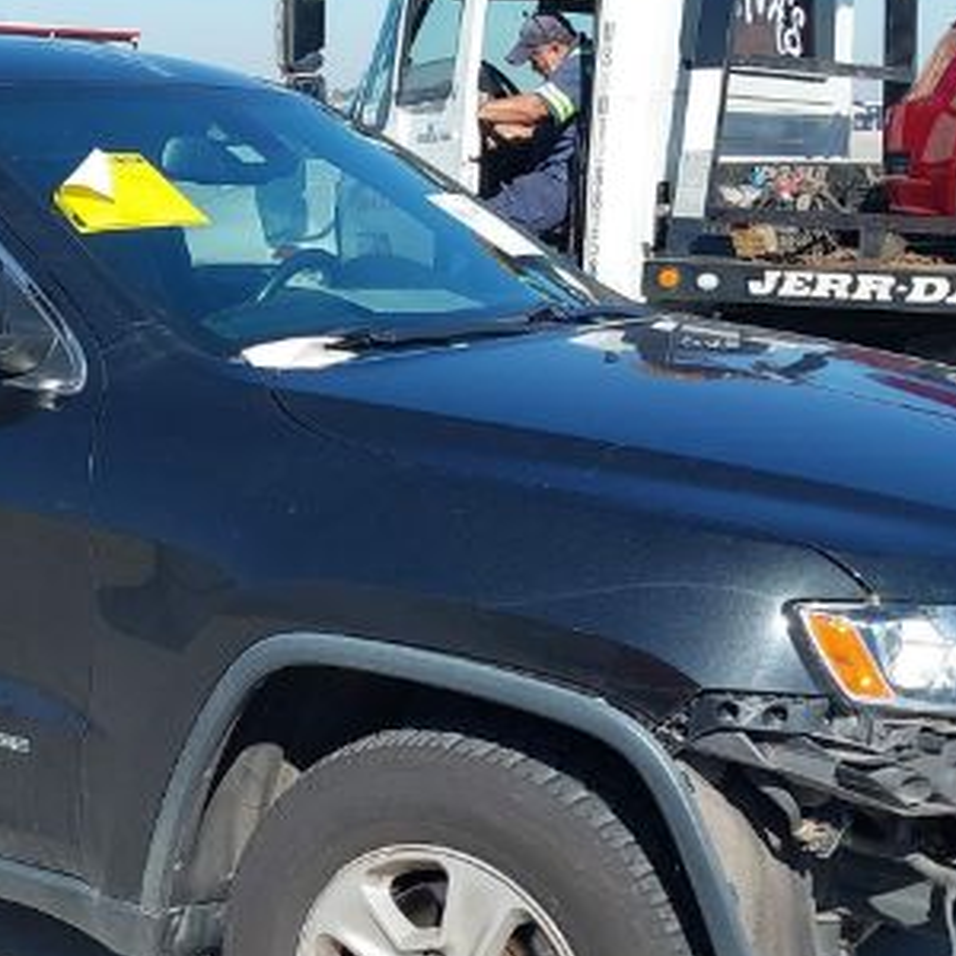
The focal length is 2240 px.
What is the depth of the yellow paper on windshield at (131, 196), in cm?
401.6
